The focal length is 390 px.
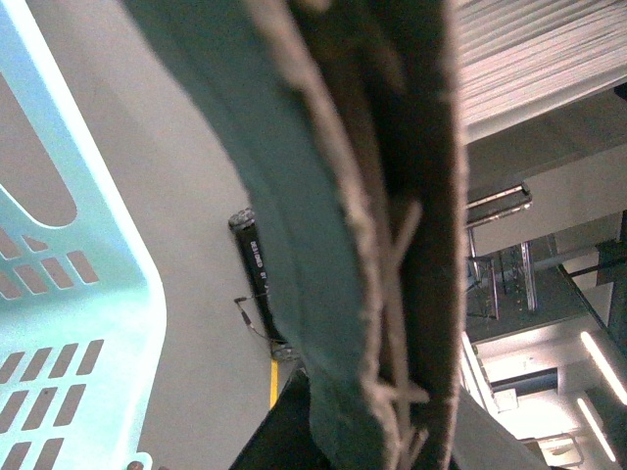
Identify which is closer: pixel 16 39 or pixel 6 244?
pixel 16 39

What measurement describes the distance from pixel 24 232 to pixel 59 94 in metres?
0.088

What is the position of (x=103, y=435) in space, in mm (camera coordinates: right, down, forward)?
(-102, 95, 188)

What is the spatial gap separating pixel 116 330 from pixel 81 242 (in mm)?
55

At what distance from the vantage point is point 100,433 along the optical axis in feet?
0.620

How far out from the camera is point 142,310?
0.765 ft

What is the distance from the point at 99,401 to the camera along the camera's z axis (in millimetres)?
201

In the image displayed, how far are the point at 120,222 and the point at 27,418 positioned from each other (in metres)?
0.113

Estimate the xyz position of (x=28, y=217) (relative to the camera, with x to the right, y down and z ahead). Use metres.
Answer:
(-0.158, -0.013, 0.215)

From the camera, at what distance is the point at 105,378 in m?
0.210

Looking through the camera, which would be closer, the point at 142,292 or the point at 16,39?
the point at 16,39

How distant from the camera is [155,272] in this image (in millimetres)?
239

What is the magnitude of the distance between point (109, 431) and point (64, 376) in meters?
0.050

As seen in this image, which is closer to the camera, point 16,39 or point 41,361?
point 16,39

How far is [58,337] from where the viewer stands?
0.762 feet

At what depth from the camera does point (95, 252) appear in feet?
0.728

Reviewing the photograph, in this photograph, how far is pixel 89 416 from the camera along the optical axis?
0.196 metres

